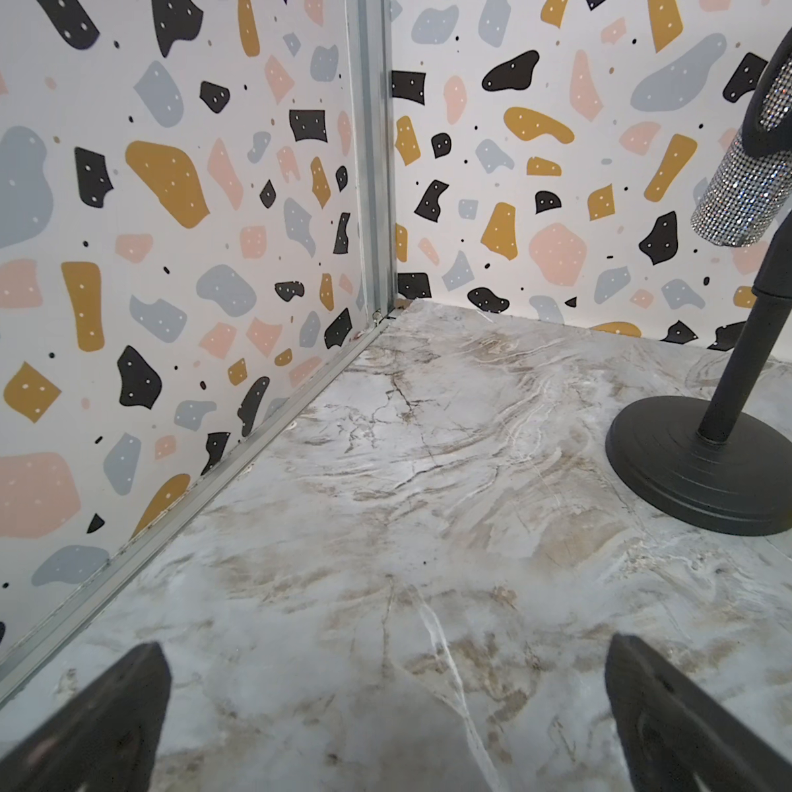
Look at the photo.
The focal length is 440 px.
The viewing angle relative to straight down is 57°.
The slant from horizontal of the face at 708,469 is 9°.
